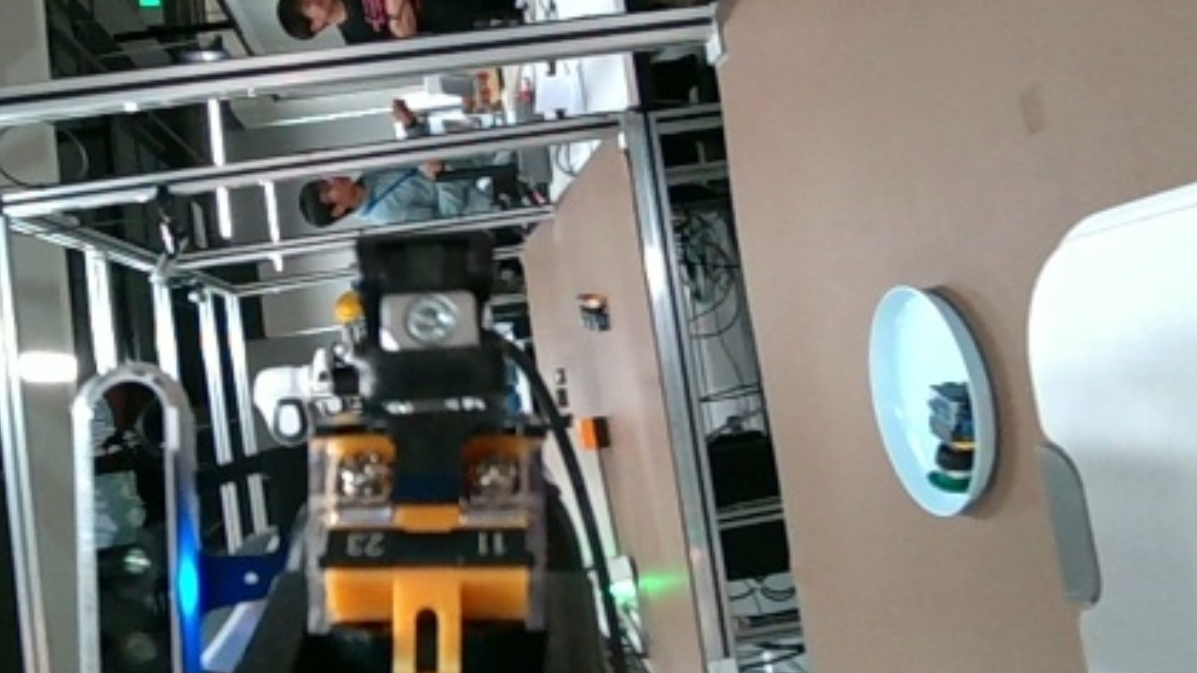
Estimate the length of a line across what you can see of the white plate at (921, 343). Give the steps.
Physical span ≈ 18.0 cm
Opposite edges: (914, 289), (951, 514)
Span in pixels = √((951 − 914)² + (514 − 289)²) = 228 px
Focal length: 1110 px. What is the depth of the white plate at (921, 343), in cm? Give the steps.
Distance = focal length × physical span / span in pixels = 1110 × 18.0 / 228 = 87.6 cm
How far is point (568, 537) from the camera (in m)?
0.184
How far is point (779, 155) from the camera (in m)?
1.233
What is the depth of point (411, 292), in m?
0.161
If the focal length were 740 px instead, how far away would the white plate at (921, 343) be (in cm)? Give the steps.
Distance = focal length × physical span / span in pixels = 740 × 18.0 / 228 = 58.4 cm
